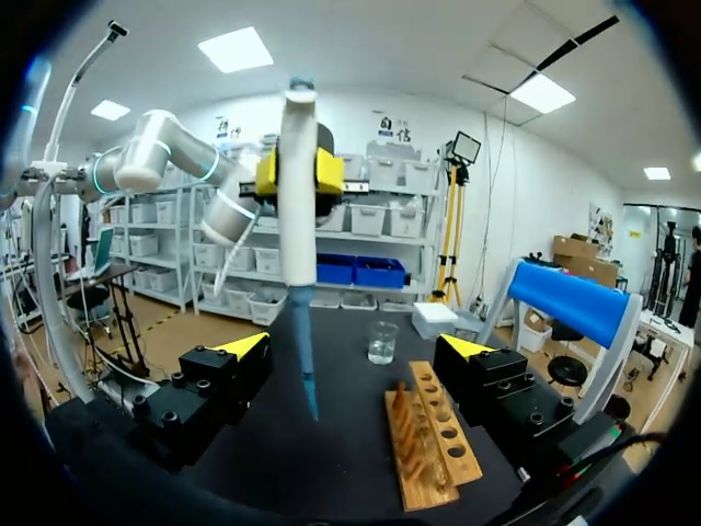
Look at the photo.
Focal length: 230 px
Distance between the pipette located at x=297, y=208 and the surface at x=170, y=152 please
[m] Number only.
0.52
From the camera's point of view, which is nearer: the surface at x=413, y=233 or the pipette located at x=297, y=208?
pipette located at x=297, y=208
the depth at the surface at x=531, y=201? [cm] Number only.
236
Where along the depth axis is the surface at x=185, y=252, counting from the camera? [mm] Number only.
2221
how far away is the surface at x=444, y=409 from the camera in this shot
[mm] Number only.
237
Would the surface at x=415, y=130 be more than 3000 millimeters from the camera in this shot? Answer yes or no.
No
